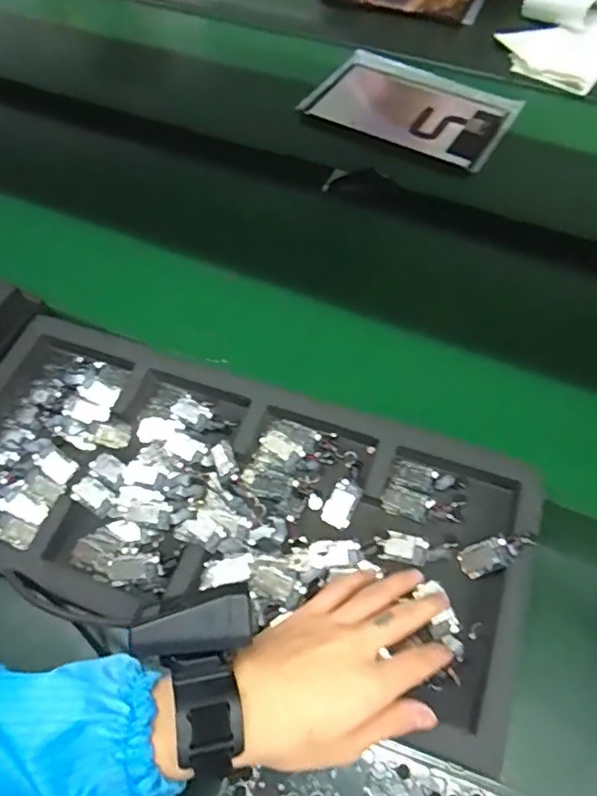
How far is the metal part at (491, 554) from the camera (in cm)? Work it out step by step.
Endpoints: (459, 568), (535, 540)
Actual span ≈ 6.1 cm
Span in pixels = sqrt((535 - 459)^2 + (568 - 540)^2) = 81 px
Focal length ≈ 540 px
Distance from the camera = focal length * actual span / span in pixels = 540 * 6.1 / 81 = 40.7 cm
